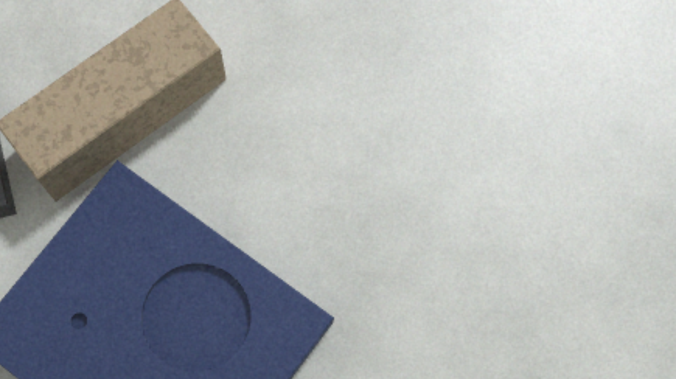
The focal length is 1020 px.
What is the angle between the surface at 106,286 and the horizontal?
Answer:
approx. 0°
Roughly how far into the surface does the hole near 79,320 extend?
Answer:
approx. 0.3 centimetres
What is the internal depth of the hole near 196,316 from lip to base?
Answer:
approx. 0.4 centimetres
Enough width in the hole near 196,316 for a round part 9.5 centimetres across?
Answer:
no
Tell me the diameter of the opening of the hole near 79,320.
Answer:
approx. 0.7 centimetres
